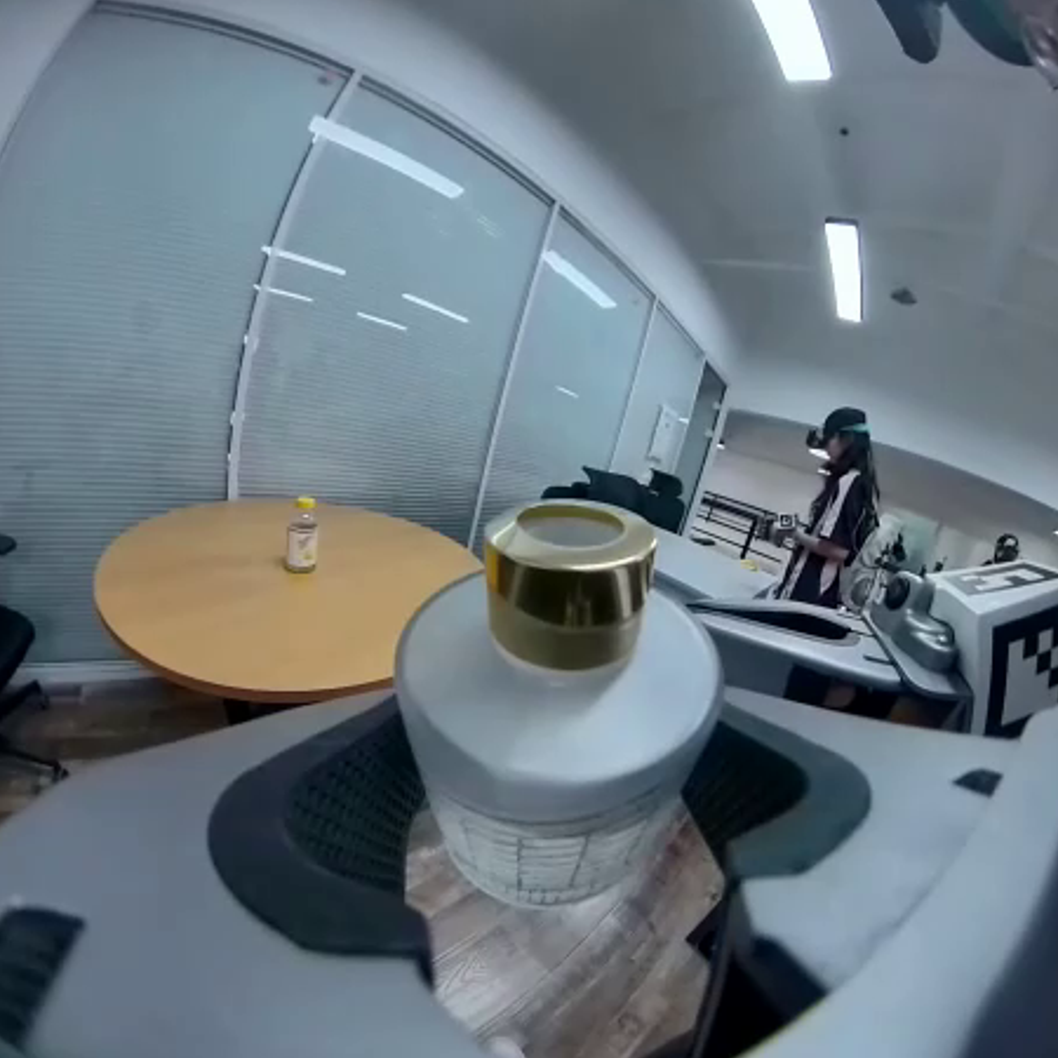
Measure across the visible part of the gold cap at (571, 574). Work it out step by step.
Real size ≈ 2.9 cm
Edges: (571, 501), (571, 668)
Apparent size = 668 − 501 = 167 px
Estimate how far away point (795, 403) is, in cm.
336.7
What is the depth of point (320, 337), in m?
1.051
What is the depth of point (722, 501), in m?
4.290
